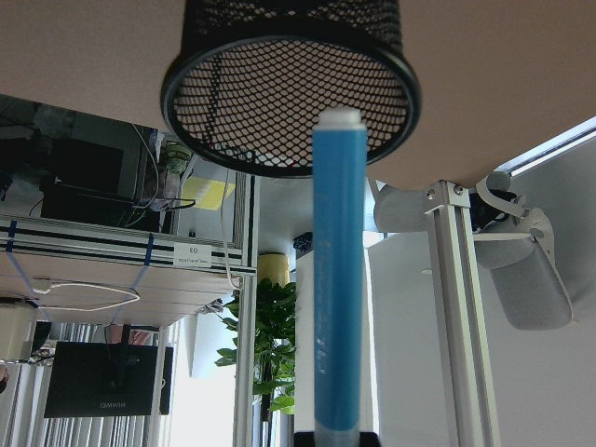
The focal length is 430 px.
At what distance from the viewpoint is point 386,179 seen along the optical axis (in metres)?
0.414

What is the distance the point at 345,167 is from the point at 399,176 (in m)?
0.323

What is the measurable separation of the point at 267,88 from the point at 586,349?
5.817ft

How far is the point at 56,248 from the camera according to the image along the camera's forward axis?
818 mm

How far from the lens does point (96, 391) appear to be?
6.326 feet

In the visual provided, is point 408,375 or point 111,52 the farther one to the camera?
point 408,375

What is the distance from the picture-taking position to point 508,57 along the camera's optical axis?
258 mm

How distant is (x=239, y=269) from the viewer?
97.2 cm

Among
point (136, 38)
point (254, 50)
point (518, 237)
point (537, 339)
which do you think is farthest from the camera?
point (537, 339)

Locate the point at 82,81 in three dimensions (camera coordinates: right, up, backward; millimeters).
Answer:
(-142, 93, -282)

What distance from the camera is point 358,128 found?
99 millimetres

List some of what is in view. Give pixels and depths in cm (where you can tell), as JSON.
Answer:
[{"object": "blue pen", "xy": [337, 280], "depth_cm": 10.7}, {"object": "mesh cup", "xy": [290, 84]}]

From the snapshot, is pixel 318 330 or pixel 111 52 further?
pixel 111 52

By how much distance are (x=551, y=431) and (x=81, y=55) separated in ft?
6.386

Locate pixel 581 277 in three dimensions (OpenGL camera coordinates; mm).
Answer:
(1042, -206, -1575)

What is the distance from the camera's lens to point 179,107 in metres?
0.156

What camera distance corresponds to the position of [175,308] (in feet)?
4.811

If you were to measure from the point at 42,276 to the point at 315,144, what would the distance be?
104.9 cm
